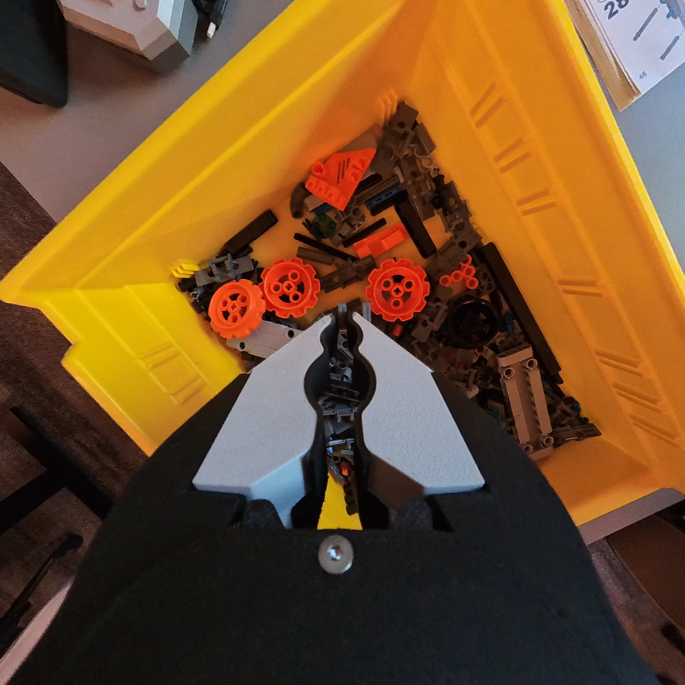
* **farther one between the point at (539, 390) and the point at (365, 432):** The point at (539, 390)
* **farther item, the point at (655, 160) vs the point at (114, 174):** The point at (655, 160)
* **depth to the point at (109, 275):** 149 millimeters
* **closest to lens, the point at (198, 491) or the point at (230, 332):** The point at (198, 491)
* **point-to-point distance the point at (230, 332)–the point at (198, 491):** 142 millimeters
